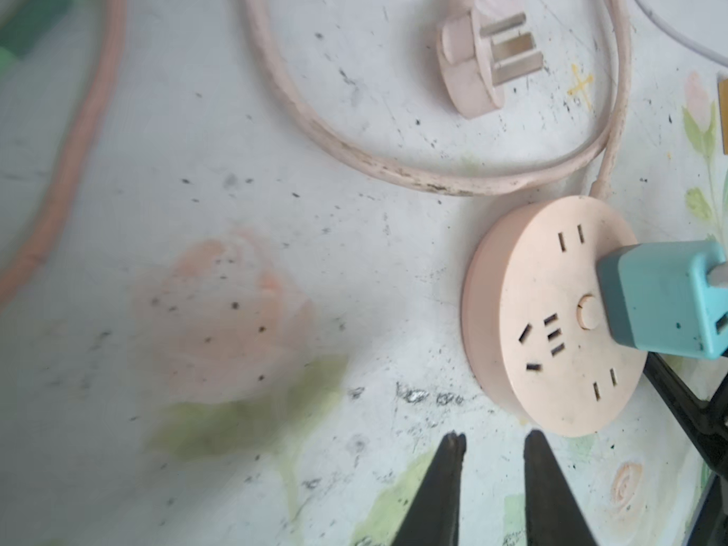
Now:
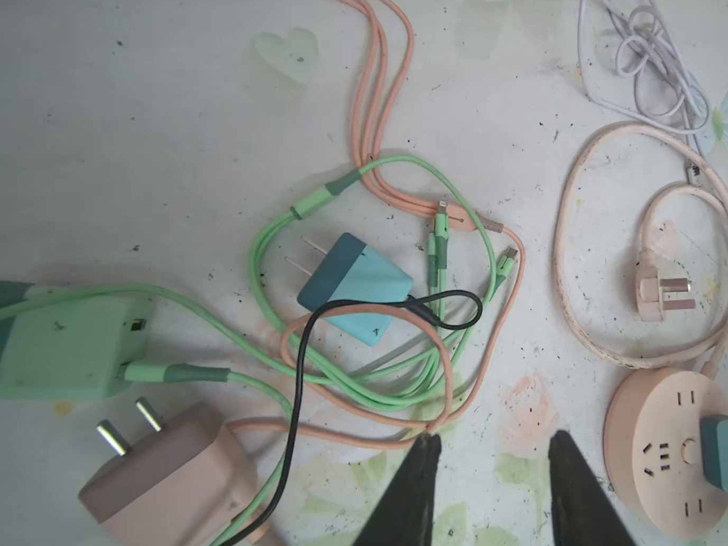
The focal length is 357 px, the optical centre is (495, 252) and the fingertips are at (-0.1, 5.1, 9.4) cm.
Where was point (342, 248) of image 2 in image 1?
out of view
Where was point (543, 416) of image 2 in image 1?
[272, 312]
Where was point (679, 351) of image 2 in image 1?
[543, 168]
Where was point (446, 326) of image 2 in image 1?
out of view
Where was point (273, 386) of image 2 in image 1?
out of view
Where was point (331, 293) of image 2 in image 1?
out of view
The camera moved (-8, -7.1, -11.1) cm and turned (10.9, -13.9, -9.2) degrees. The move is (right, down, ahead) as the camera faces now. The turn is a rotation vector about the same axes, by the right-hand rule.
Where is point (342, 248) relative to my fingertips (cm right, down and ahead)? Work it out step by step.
In image 1: out of view, so can't triangulate
Depth ≈ 18.4 cm
Right of the camera = (x − centre x) × depth / focal length = (342 − 495) × 18.4 / 357 = -7.9 cm
Down from the camera = (y − centre y) × depth / focal length = (248 − 252) × 18.4 / 357 = -0.2 cm
From the fingertips = (right, down, depth) − fingertips = (-7.9, -0.2, 18.4) − (-0.1, 5.1, 9.4) = (-7.8, -5.3, 9.0) cm
Would closing now pinch that exact spot? no
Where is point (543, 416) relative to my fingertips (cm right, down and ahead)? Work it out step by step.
In image 1: (272, 312)
Lens distortion: small
With the camera's turn undone = (272, 312) rotated by (-10.9, 13.9, 9.2) degrees = (361, 346)
Disparity in x = 361 − 543 = -182 px
Pixels from centre = 361 − 495 = -134 px
Depth = (focal length × move right − pixels from centre × move ahead) / disparity = (357 × (-8) − (-134) × (-11.1)) / (-182) = (-2856 − 1487.4) / (-182) = -4343.4 / (-182) = 23.9 cm
Right of the camera ≈ 3.2 cm
Down from the camera ≈ 10.3 cm
From the fingertips = (right, down, depth) − fingertips = (3.2, 10.3, 23.9) − (-0.1, 5.1, 9.4) = (3.3, 5.2, 14.5) cm
Would closing now pinch that exact spot? no
